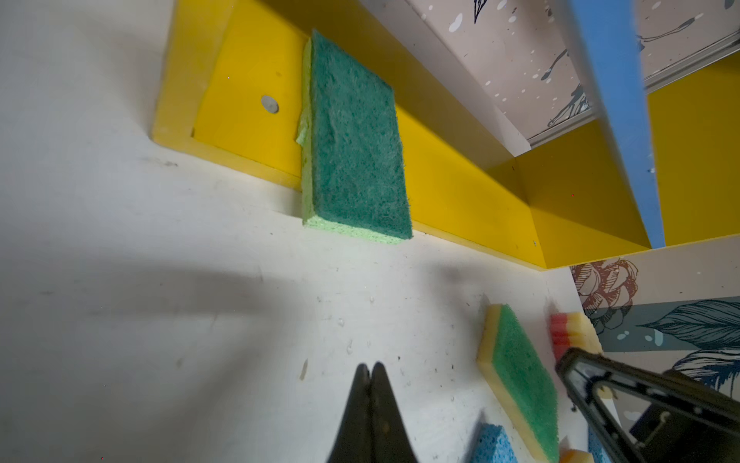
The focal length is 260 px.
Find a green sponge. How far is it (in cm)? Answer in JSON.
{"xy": [353, 182], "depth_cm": 14.1}
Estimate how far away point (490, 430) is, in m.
0.198
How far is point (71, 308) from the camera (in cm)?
8.1
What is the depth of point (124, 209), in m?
0.096
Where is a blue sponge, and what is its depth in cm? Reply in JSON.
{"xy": [499, 446], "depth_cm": 18.6}
